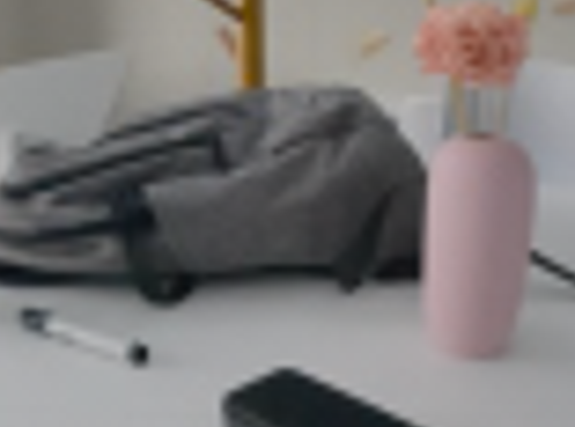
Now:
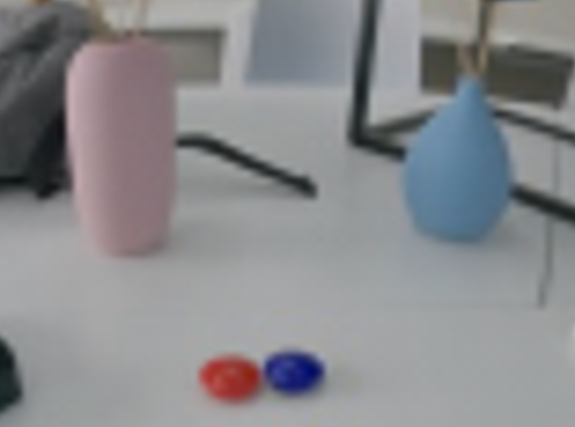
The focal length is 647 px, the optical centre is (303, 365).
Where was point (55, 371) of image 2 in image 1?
out of view
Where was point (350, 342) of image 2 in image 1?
out of view
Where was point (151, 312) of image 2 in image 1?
[536, 416]
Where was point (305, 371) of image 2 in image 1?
out of view
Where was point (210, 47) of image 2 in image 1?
hidden
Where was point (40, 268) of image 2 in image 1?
[393, 365]
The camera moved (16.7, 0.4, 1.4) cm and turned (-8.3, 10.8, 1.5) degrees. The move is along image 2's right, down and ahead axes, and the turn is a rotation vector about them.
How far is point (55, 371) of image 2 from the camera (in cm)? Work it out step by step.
Same point in image 1: out of view, so can't triangulate
Depth by eye: about 33.9 cm
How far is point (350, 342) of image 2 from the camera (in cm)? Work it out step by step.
Same point in image 1: out of view, so can't triangulate
Depth by eye: about 38.3 cm
